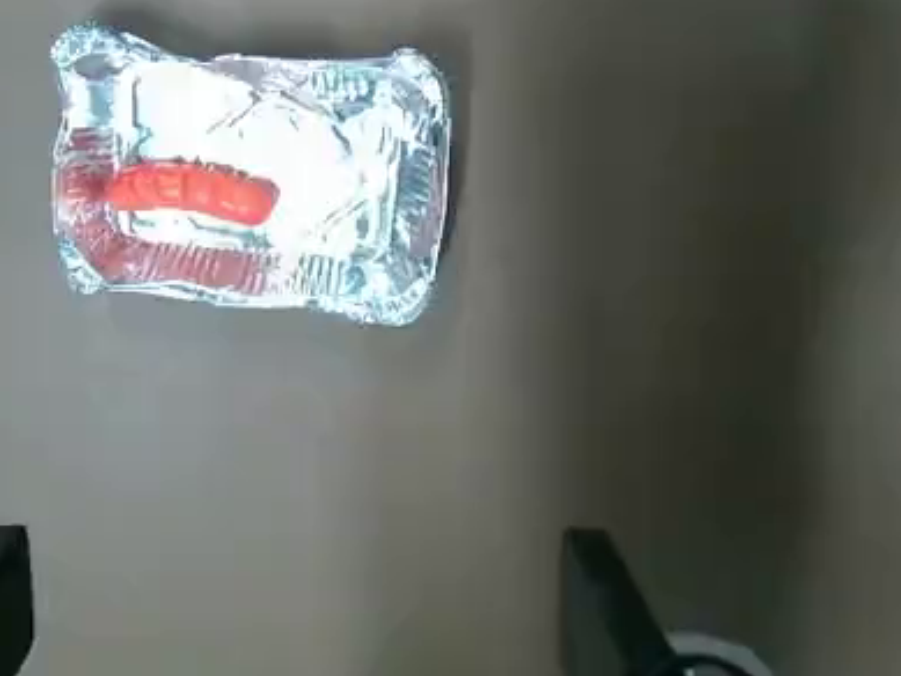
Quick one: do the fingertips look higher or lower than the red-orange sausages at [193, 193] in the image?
lower
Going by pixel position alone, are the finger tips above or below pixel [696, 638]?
above
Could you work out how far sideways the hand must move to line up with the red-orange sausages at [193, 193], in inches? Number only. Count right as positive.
-3.6
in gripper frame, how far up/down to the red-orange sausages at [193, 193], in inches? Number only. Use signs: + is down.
-1.4
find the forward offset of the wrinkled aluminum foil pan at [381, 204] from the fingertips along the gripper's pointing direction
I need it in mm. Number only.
392
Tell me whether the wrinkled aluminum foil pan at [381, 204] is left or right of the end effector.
right
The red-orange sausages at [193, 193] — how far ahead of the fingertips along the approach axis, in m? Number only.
0.392
